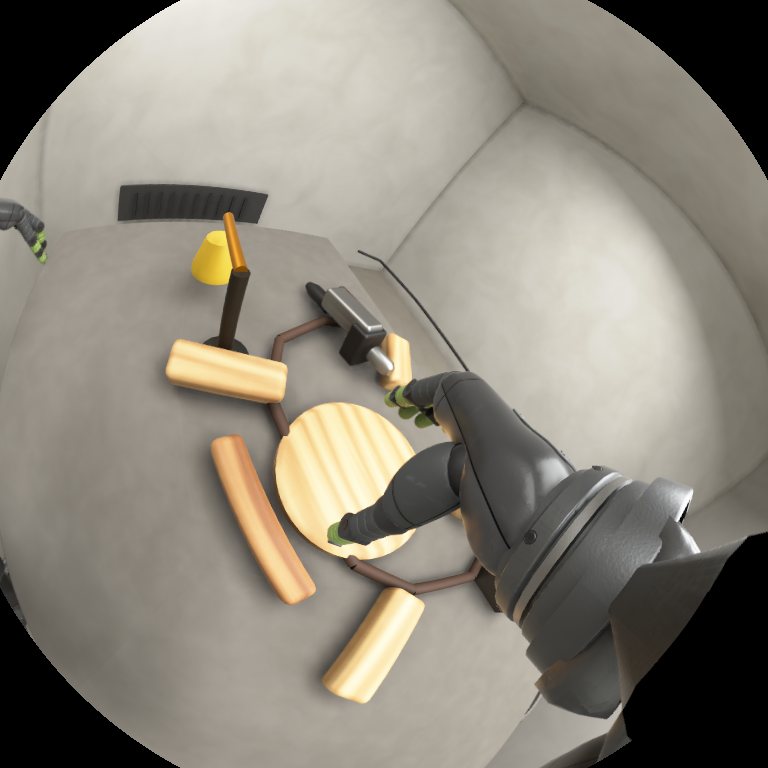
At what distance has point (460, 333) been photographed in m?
2.378

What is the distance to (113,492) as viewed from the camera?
7.50 inches

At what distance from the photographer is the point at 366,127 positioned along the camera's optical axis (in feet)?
4.136

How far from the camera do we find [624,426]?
1.425 meters

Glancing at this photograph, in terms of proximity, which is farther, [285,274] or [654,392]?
[654,392]

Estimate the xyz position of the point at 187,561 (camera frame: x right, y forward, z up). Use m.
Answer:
(-0.250, 0.211, -0.226)

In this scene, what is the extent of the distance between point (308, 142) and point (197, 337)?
1784mm

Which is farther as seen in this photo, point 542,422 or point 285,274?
point 542,422

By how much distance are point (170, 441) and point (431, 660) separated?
0.560m

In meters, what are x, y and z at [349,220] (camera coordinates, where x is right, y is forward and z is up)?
(-0.314, 2.052, 1.488)

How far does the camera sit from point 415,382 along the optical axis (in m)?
0.180

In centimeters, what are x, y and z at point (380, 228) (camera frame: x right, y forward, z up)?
(-3.5, 231.3, 156.1)

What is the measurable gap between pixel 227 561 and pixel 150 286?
0.544m

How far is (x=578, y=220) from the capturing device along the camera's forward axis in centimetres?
139.0

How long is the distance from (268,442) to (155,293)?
0.406 m

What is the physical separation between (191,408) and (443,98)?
2.576 meters

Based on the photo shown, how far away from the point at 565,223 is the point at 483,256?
82.6 centimetres

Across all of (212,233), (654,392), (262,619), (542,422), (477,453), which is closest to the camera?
(477,453)

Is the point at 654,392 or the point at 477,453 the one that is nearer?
the point at 477,453

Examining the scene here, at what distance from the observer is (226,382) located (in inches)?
13.40

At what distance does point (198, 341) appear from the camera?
1.291 feet

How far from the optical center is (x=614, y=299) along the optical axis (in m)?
1.359

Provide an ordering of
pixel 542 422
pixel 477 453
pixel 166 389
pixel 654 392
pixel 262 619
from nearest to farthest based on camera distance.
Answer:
pixel 477 453 < pixel 262 619 < pixel 166 389 < pixel 654 392 < pixel 542 422
